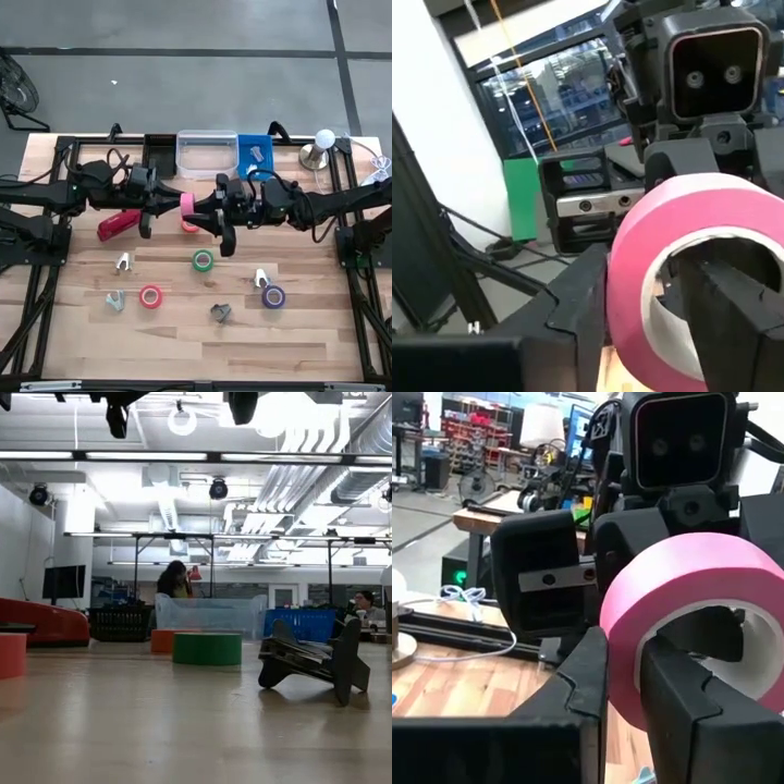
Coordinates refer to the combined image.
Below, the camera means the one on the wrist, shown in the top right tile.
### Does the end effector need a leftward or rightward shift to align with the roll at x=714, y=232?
Right.

